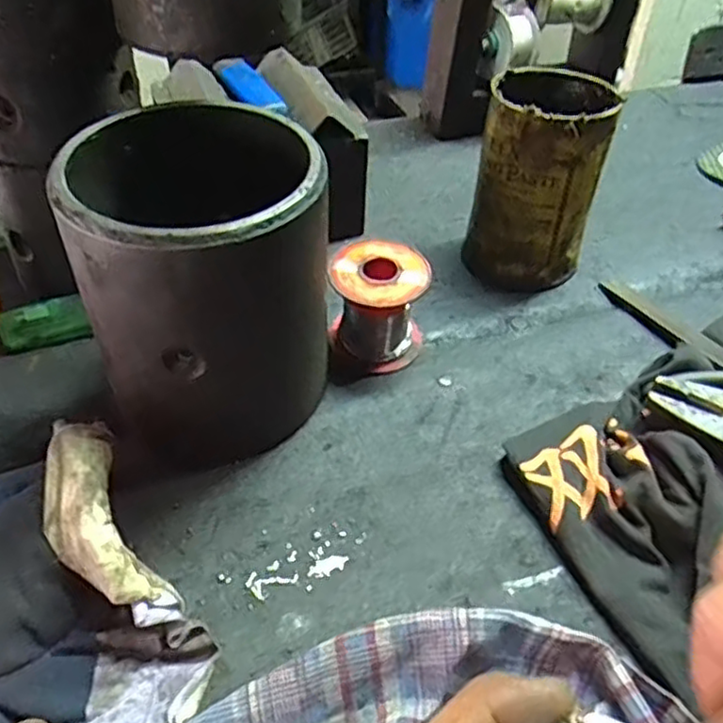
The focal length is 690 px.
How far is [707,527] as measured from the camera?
0.960ft

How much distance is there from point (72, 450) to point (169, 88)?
287 mm

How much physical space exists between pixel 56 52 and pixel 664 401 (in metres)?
0.33

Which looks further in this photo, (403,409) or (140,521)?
(403,409)

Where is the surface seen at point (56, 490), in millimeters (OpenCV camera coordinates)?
(-123, 52, 277)

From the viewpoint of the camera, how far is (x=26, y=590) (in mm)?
270

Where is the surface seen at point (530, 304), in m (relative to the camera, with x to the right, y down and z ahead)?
(0.107, -0.036, 0.434)

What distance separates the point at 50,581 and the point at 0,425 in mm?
118

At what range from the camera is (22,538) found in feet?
0.90

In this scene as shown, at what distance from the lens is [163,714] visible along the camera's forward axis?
0.841 ft

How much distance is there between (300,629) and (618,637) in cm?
13.0

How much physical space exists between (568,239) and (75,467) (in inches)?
12.00

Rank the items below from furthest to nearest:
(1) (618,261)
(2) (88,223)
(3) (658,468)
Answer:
1. (1) (618,261)
2. (3) (658,468)
3. (2) (88,223)

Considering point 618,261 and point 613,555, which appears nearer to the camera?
point 613,555

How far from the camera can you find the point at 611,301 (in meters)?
0.44

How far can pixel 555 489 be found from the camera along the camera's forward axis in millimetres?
313

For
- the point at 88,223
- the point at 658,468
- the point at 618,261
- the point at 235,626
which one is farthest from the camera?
the point at 618,261

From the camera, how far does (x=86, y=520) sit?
26.6 cm

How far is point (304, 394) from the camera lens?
34.3 cm

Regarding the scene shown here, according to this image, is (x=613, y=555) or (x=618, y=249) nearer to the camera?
(x=613, y=555)

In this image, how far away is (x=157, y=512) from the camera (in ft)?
1.04

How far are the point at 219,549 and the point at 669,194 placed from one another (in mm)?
445

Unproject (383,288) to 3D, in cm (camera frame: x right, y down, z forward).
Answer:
(1.1, -3.8, 35.4)
